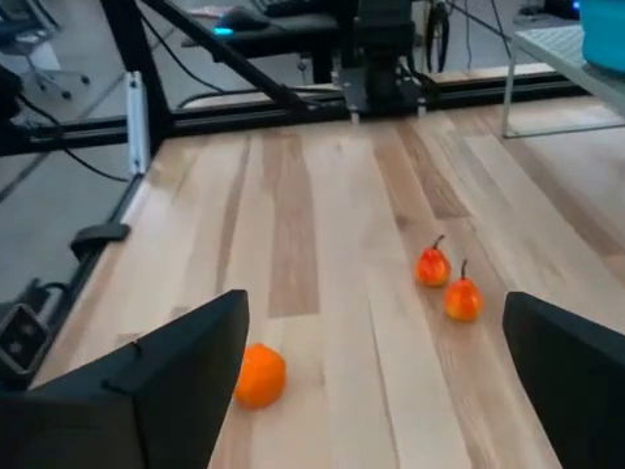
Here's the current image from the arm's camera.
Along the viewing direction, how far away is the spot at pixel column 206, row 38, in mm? 613 mm
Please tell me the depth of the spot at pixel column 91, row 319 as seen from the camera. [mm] 390 mm
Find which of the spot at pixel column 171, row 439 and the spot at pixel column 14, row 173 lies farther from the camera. the spot at pixel column 14, row 173
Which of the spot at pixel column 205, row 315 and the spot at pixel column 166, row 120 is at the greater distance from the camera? the spot at pixel column 166, row 120
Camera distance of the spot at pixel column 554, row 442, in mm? 83 mm
